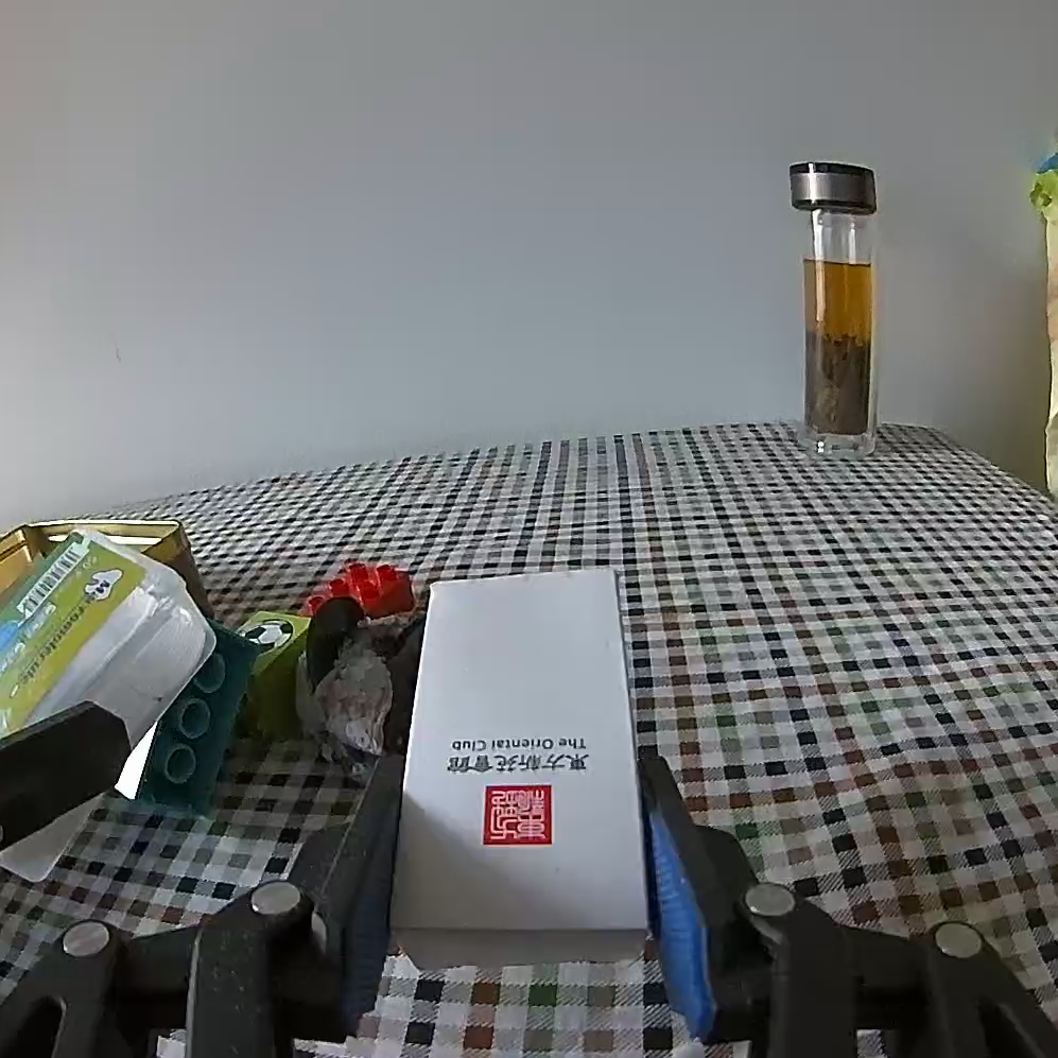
1. Hey, how wide's the white carton? Use mm. No need to be exact.
Roughly 39 mm
